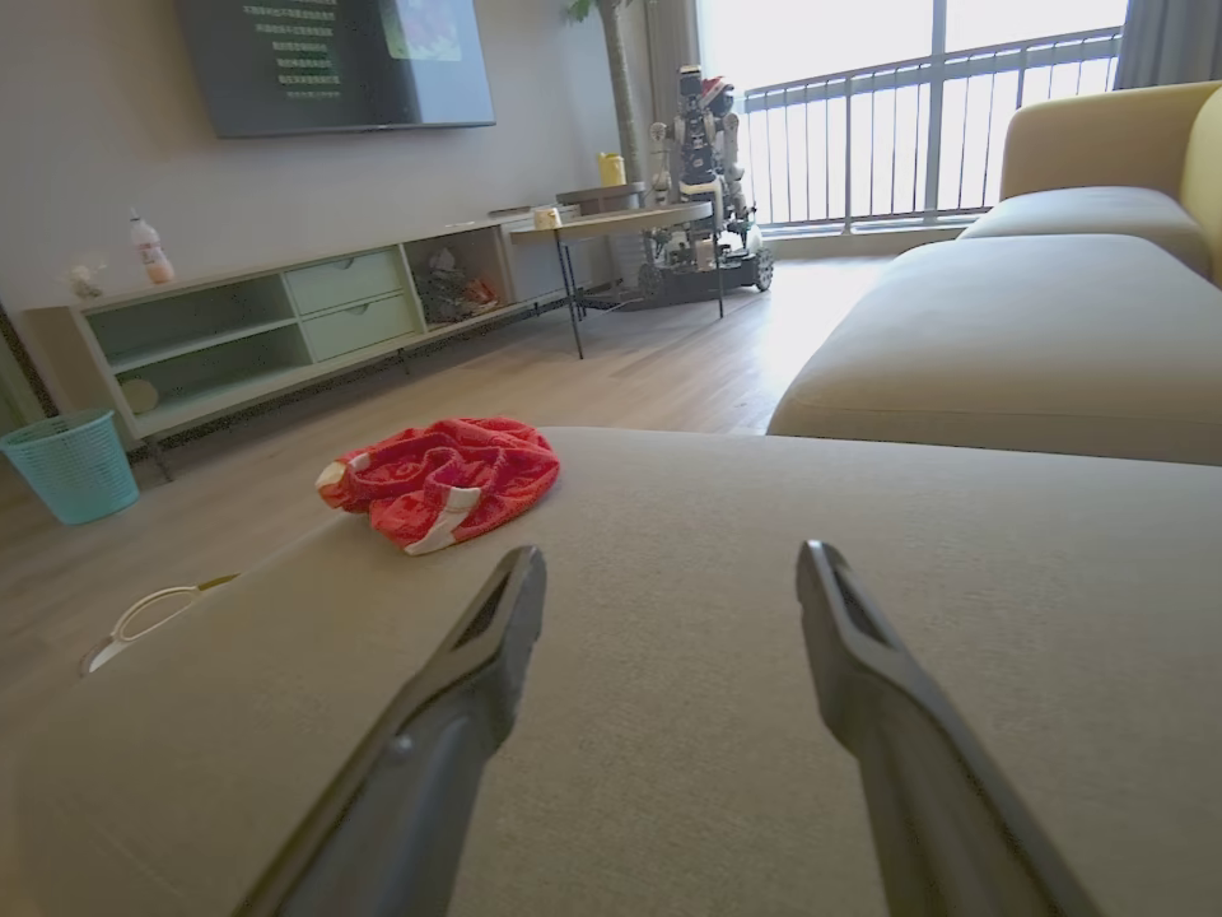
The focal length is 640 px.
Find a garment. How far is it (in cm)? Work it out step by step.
Position in the image: (447, 479)
Edge pixels: (365, 513), (546, 442)
Size in pixels = √((546 − 365)² + (513 − 442)²) = 194 px
Actual size ≈ 14.3 cm
Depth = focal length × actual size ÷ size in pixels = 640 × 14.3 ÷ 194 = 47.2 cm
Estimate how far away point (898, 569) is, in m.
0.331
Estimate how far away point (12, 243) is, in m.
1.678
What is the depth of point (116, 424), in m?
1.767
